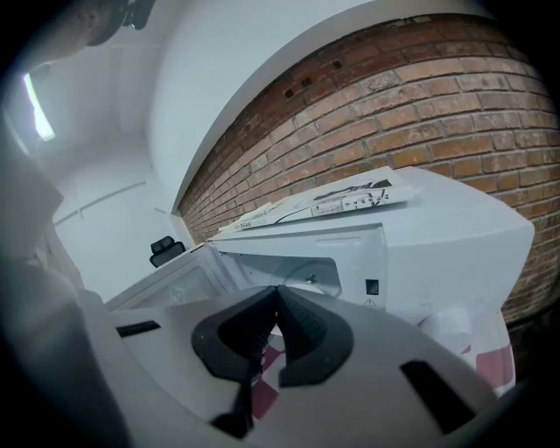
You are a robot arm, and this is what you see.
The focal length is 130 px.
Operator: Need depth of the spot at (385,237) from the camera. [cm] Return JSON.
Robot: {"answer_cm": 6.3}
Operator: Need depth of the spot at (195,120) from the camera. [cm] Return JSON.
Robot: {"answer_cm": 50.0}
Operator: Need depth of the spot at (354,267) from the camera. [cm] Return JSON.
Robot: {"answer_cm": 10.2}
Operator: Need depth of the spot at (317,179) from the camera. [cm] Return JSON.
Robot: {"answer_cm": 45.0}
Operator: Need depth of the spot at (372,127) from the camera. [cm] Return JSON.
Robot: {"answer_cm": 28.2}
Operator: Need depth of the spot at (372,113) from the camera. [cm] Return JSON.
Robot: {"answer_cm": 26.3}
